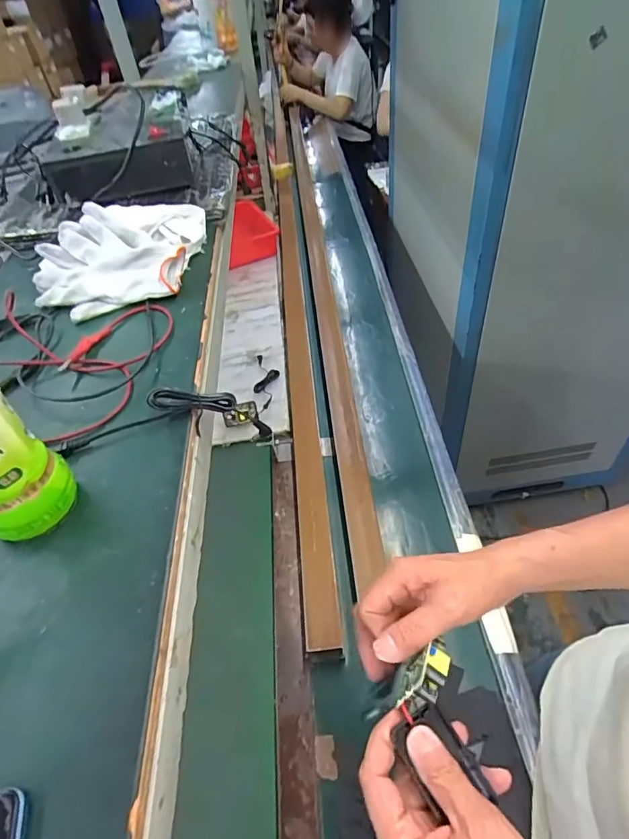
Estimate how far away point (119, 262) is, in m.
0.536
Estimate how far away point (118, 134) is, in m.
0.635
